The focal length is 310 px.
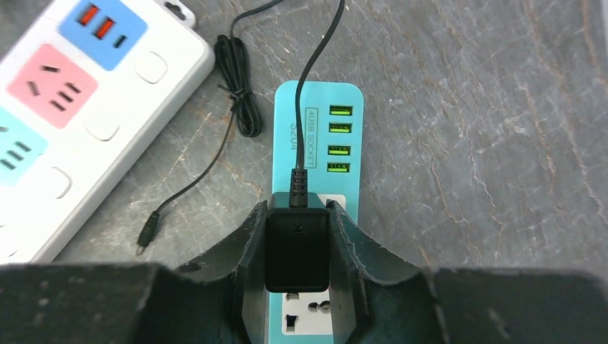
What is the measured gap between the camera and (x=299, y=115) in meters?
0.164

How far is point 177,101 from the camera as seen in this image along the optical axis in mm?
183

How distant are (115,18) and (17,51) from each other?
0.173ft

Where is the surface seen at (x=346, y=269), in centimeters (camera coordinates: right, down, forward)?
(1.1, 2.4, 7.6)

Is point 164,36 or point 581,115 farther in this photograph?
point 581,115

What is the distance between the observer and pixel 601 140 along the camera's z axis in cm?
24.5

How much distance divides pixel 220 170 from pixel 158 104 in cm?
5.8

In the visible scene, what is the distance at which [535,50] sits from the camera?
0.231m

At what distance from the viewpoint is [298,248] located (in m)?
0.121

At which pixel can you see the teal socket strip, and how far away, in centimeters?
(319,129), 16.9 centimeters

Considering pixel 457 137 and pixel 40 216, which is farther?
pixel 457 137

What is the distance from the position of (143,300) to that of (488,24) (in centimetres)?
27.4

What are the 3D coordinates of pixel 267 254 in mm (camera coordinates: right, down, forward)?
(-14, 32, 121)

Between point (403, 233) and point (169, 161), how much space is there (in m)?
0.173

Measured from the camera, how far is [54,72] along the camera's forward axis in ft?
0.539

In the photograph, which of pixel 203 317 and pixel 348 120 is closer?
pixel 203 317

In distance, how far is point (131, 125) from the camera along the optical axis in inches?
6.75

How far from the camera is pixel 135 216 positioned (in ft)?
0.673

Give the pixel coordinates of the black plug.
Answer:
(296,251)
